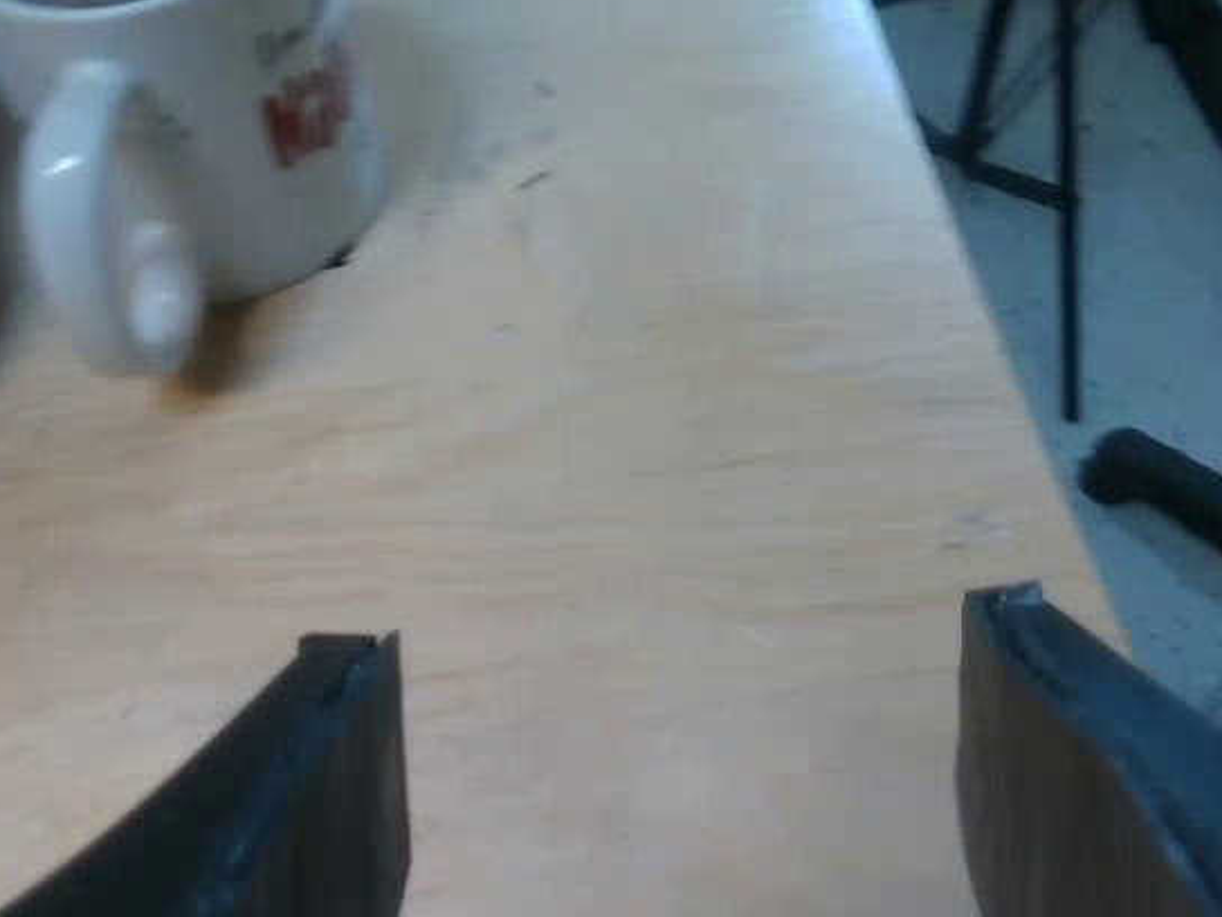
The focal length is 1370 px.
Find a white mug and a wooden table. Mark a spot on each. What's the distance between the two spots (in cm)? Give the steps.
White mug: pixel (169, 75), depth ≈ 29.7 cm
Wooden table: pixel (654, 466), depth ≈ 32.8 cm
Difference across the image ≈ 13.5 cm
Depth difference = 32.8 − 29.7 = 3.1 cm
Distance = √(difference across the image² + depth difference²) = √(13.5² + 3.1²) = 13.9 cm
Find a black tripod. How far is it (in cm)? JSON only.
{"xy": [1068, 86], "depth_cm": 119.2}
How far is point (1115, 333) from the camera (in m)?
1.267
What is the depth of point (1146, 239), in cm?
132.8
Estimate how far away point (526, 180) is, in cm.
38.3
